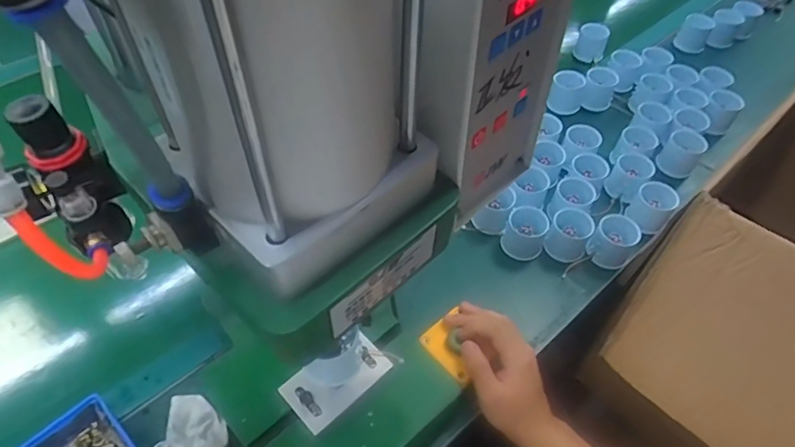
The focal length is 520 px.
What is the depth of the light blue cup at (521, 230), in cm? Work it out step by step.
Opposite edges: (535, 207), (514, 259)
Real span: about 7.4 cm
Apparent span = sqrt((535 - 514)^2 + (259 - 207)^2) = 56 px
Distance = focal length * real span / apparent span = 520 * 7.4 / 56 = 68.7 cm
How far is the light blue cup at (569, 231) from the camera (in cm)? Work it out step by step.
Opposite edges: (579, 209), (558, 261)
Real span: about 7.4 cm
Apparent span = sqrt((579 - 558)^2 + (261 - 209)^2) = 56 px
Distance = focal length * real span / apparent span = 520 * 7.4 / 56 = 68.7 cm
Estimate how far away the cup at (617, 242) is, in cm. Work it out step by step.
Opposite edges: (628, 217), (599, 266)
Real span: about 7.4 cm
Apparent span = sqrt((628 - 599)^2 + (266 - 217)^2) = 57 px
Distance = focal length * real span / apparent span = 520 * 7.4 / 57 = 67.5 cm
